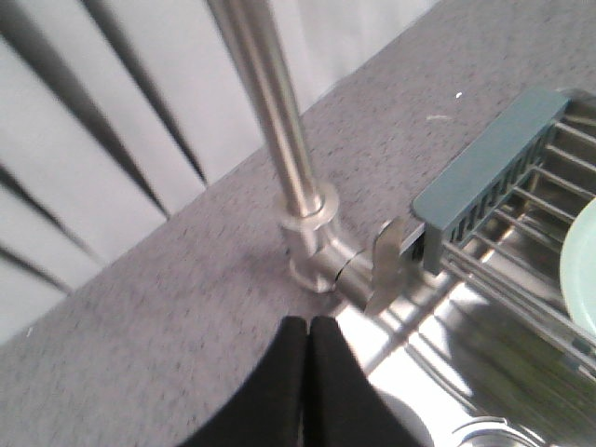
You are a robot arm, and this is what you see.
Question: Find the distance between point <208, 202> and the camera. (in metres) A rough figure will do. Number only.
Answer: 0.41

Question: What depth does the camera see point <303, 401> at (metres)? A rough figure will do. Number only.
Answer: 0.08

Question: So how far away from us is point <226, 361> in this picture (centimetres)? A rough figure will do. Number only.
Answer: 34

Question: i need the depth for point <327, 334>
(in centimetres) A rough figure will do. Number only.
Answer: 10

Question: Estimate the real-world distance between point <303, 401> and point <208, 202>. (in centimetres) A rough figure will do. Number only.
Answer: 34

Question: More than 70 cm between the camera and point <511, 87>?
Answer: nope

